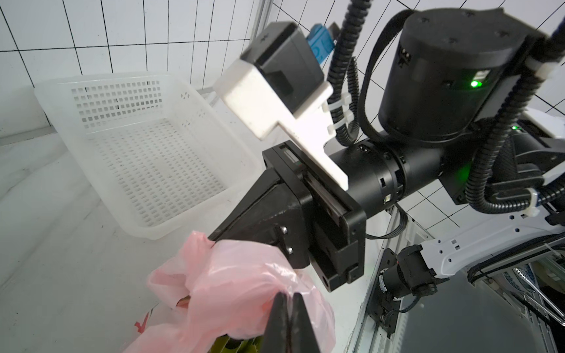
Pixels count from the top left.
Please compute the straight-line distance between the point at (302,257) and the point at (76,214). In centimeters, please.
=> 42.0 cm
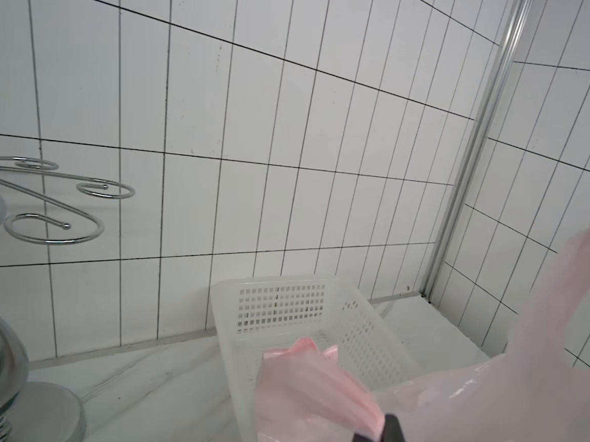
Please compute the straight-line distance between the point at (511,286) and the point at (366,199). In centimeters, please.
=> 38.6 cm
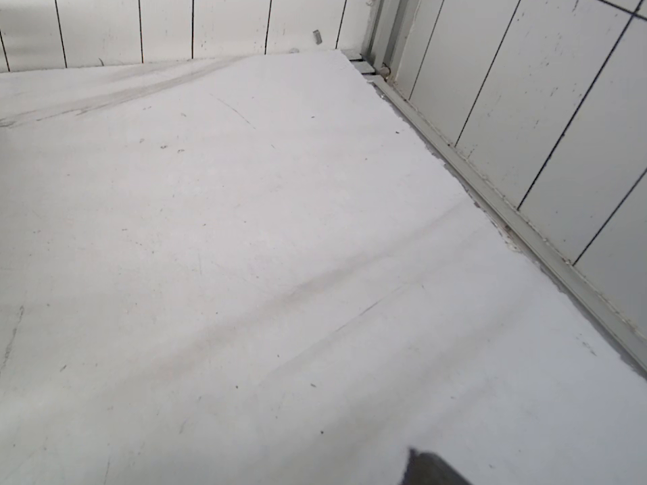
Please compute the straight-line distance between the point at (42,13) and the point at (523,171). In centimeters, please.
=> 39.7 cm
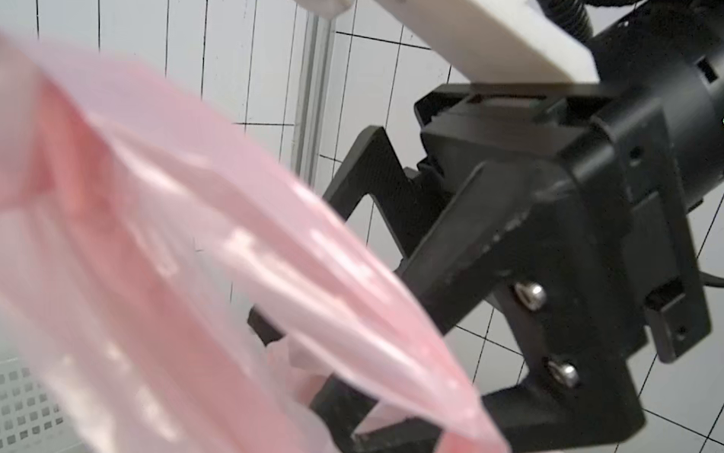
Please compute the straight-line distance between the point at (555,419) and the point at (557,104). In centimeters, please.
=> 6.7 cm
